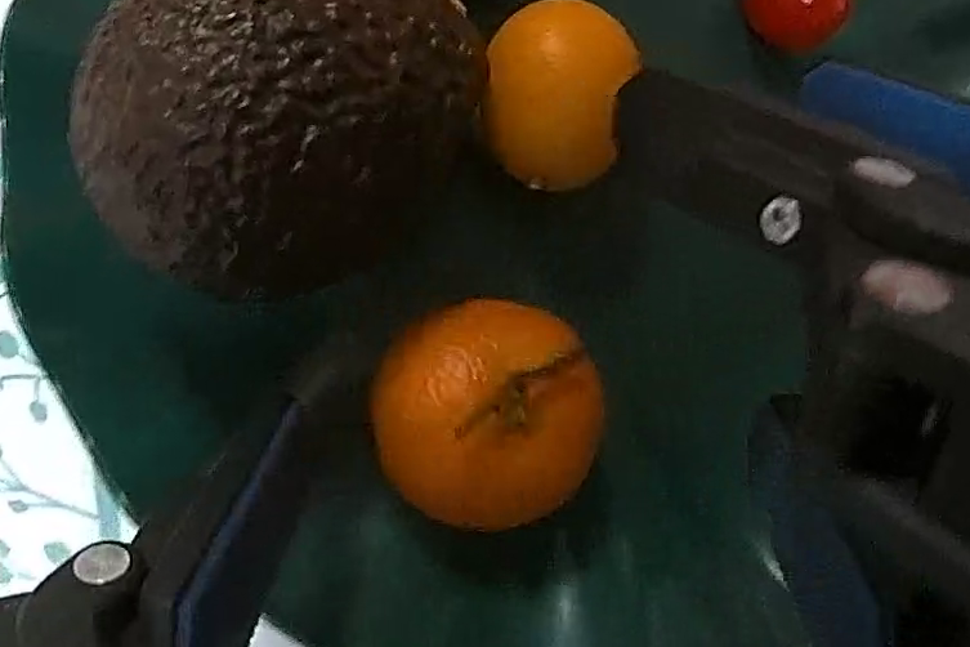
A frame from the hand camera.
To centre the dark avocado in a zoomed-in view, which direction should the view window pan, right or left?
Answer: Left
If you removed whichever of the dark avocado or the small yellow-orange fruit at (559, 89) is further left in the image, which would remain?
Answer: The small yellow-orange fruit
